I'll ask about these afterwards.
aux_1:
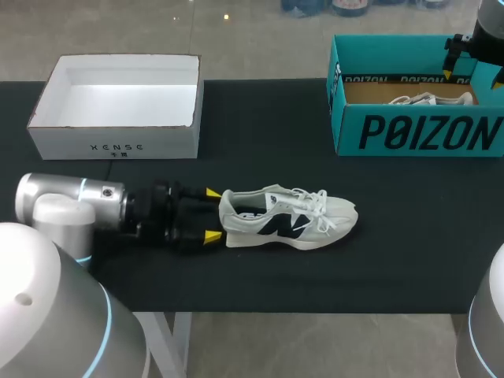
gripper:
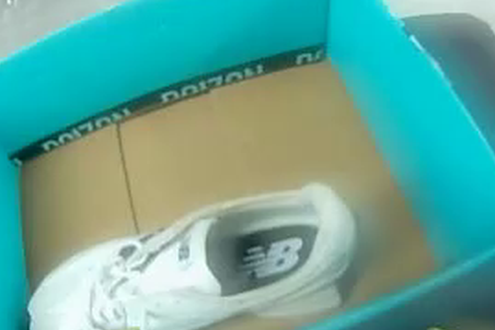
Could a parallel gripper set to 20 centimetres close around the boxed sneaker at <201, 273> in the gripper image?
yes
